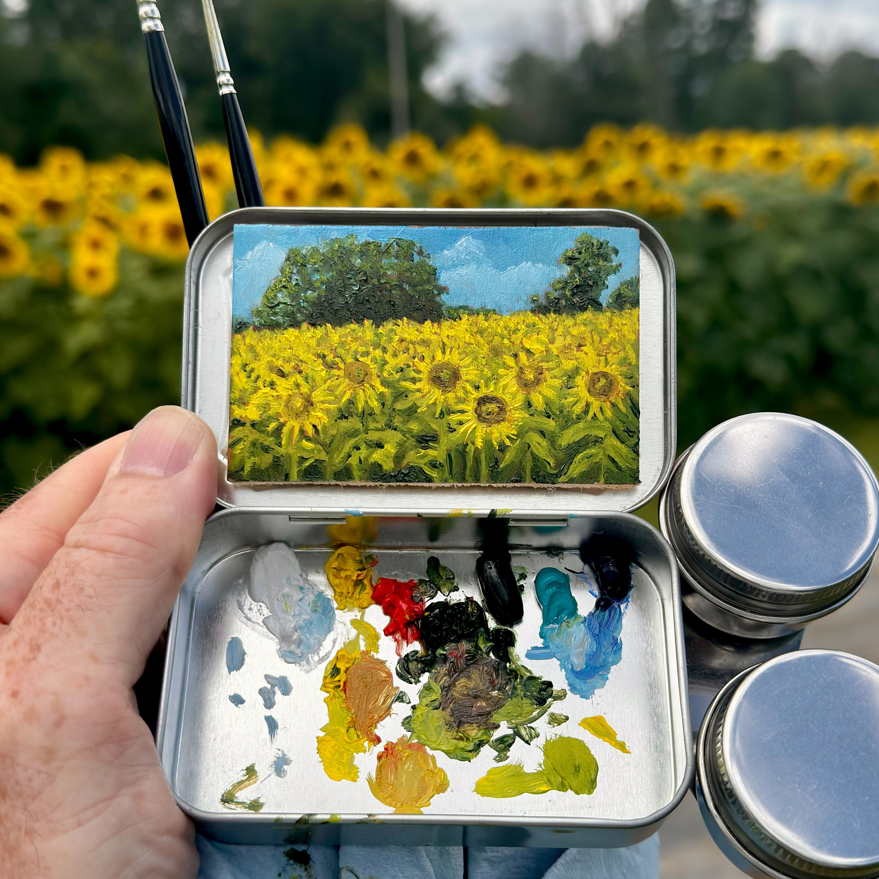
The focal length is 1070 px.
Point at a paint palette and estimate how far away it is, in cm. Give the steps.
Position in the image: (395, 539)
Edge pixels: (421, 842), (439, 214)
Span in the image = √((439 - 421)² + (842 - 214)²) = 628 px
Physical span ≈ 11.9 cm
Distance from the camera = focal length · physical span / span in the image = 1070 · 11.9 / 628 = 20.3 cm
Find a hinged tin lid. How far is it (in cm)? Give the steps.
Position in the image: (432, 360)
Edge pixels: (186, 349), (672, 370)
Span in the image = √((672 - 186)² + (370 - 349)²) = 486 px
Physical span ≈ 9.3 cm
Distance from the camera = focal length · physical span / span in the image = 1070 · 9.3 / 486 = 20.5 cm
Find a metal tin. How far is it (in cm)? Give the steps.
Position in the image: (404, 555)
Edge pixels: (364, 208), (456, 841)
Span in the image = √((456 - 364)² + (841 - 208)²) = 640 px
Physical span ≈ 11.8 cm
Distance from the camera = focal length · physical span / span in the image = 1070 · 11.8 / 640 = 19.7 cm
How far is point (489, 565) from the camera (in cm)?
20.5
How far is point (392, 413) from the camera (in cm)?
20.5
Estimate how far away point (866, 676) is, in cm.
17.7
